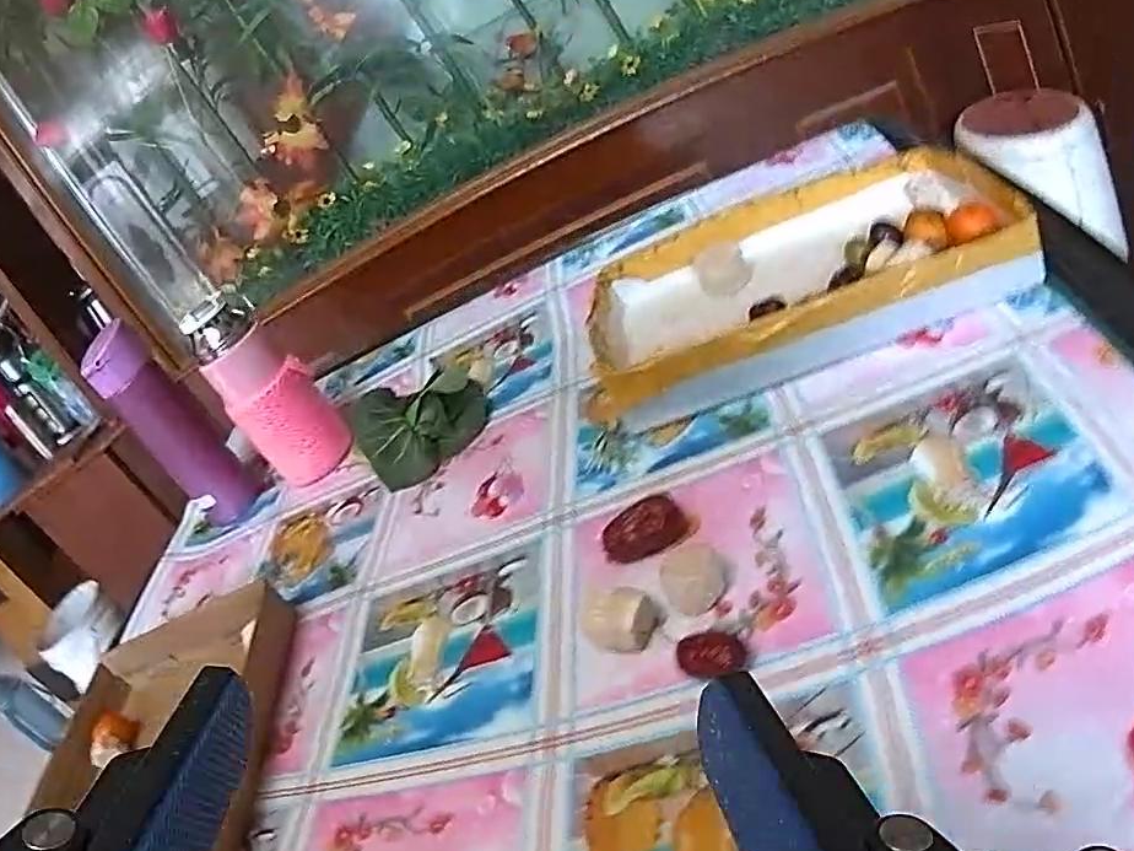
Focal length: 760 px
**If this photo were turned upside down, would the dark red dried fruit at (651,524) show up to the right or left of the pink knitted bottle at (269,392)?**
Left

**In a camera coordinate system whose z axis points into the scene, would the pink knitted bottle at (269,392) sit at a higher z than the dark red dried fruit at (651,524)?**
Yes

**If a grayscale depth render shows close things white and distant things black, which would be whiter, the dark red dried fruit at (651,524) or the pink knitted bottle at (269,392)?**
The dark red dried fruit

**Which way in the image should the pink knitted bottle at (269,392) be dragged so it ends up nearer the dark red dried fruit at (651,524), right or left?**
Right

